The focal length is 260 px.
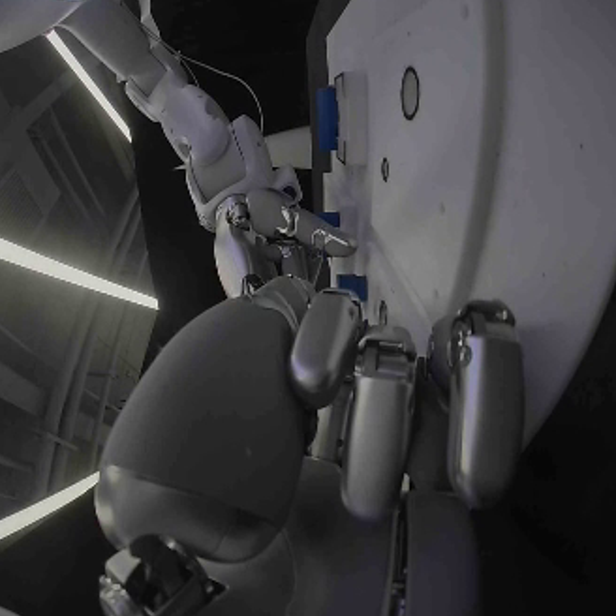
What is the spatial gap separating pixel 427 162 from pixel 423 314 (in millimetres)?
56

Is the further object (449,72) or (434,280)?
(434,280)

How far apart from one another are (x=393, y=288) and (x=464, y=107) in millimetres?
95

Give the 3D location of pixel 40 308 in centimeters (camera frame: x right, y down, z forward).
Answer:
(-265.7, 1.6, 166.2)

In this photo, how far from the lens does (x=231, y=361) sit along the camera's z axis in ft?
0.23

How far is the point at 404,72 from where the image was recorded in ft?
0.36

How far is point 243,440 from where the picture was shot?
6.2 cm

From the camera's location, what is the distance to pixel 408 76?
0.11 meters

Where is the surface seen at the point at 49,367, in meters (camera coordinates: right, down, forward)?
(-2.664, 0.523, 1.769)

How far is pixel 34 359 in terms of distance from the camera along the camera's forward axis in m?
1.57

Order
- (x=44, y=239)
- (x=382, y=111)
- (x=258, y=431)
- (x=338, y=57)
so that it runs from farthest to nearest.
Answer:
(x=44, y=239)
(x=338, y=57)
(x=382, y=111)
(x=258, y=431)

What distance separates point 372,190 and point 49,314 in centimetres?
315.3

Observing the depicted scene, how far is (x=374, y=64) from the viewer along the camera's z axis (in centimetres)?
14.6

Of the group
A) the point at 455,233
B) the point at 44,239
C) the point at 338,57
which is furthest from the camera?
the point at 44,239

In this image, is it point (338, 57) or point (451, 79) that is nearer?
point (451, 79)

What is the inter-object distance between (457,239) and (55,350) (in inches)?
128.98

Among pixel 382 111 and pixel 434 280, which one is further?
pixel 382 111

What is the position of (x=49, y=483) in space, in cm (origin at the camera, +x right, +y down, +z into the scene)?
(-214.7, 126.0, 126.6)

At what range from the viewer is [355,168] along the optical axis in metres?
0.22

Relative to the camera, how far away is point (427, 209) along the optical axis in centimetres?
10.9

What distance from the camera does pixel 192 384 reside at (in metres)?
0.06

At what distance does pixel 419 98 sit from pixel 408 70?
0.02 metres

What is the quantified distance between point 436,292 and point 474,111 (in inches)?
2.35
